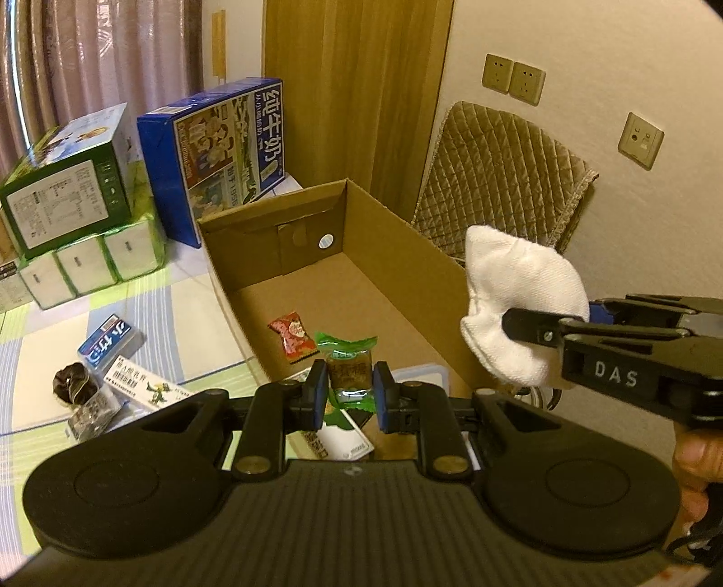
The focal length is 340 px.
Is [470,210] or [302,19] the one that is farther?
[470,210]

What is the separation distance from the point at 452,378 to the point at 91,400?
0.44 metres

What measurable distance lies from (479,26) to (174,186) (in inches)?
31.59

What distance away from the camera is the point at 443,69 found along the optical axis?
0.78 metres

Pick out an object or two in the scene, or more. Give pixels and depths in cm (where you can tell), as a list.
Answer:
- box (407, 253): 40.1 cm
- green snack (349, 367): 14.7 cm
- red candy (293, 337): 40.1 cm
- white pack (145, 386): 31.5 cm
- curtain (91, 59)
- mat (41, 352)

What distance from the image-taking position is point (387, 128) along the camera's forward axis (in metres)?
0.83

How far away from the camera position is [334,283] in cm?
49.3

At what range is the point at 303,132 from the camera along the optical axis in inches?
27.99

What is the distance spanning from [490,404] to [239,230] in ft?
1.24

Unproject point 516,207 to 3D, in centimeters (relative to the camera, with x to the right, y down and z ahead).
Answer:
(37.4, -18.3, 69.4)

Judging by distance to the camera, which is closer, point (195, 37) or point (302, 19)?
point (302, 19)

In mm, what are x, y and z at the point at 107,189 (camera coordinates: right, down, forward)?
(-338, -134, 361)

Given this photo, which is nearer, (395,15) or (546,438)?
(546,438)

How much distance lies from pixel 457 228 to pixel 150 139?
743 millimetres

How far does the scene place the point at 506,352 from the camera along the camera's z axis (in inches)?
7.32

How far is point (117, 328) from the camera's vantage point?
357 mm

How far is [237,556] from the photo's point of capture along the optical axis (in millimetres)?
36

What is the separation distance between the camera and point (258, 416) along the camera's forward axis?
0.08m
